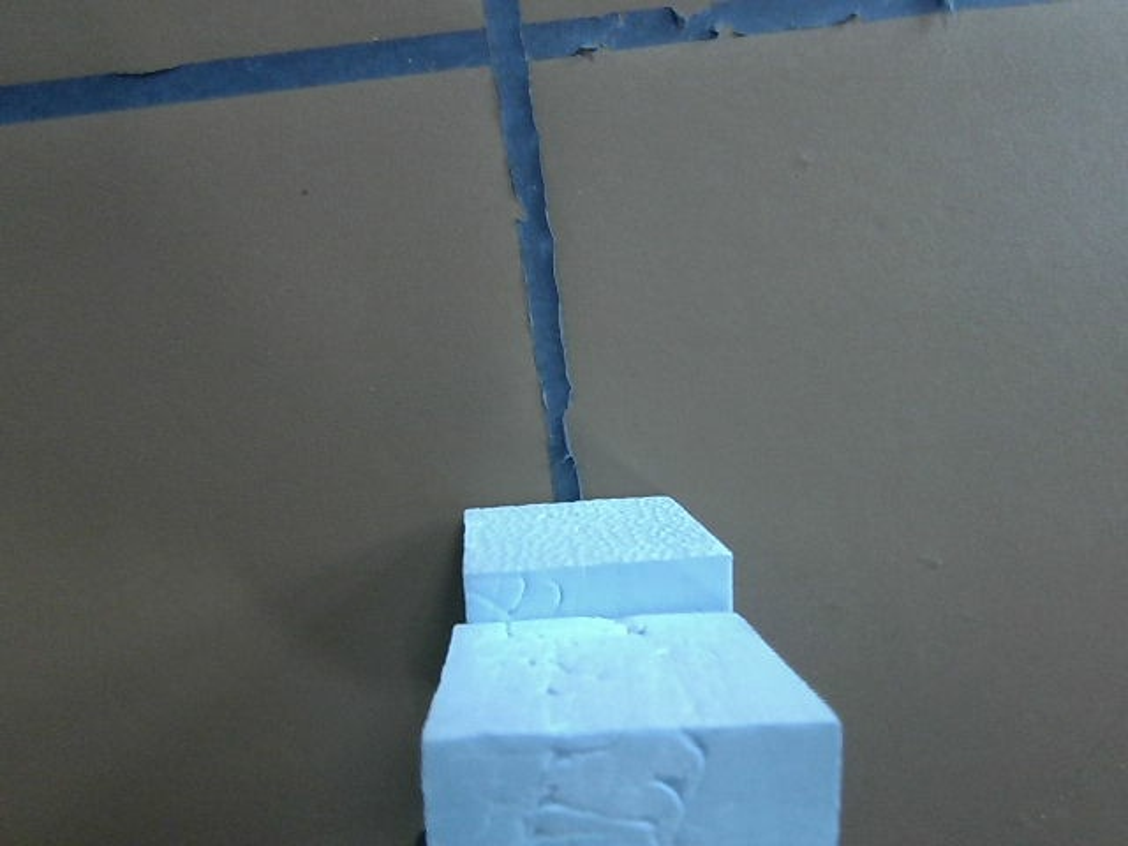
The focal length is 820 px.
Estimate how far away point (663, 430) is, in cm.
23.8
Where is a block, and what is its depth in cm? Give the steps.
Pixel: (656, 730)
Edges: (425, 729), (839, 729)
Apparent size = 839 - 425 = 414 px
True size ≈ 6.2 cm
Depth = focal length * true size / apparent size = 820 * 6.2 / 414 = 12.3 cm
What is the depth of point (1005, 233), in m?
0.242
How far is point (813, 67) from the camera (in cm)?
23.3
